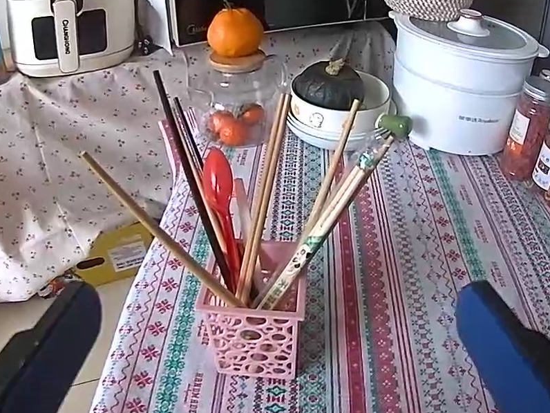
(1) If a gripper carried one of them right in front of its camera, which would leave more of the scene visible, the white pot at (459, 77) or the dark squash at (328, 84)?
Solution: The dark squash.
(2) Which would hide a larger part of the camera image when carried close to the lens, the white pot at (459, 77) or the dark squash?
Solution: The white pot.
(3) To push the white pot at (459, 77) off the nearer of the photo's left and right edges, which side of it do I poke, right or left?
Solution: Left.
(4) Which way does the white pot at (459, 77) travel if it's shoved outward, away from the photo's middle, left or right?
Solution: Right.
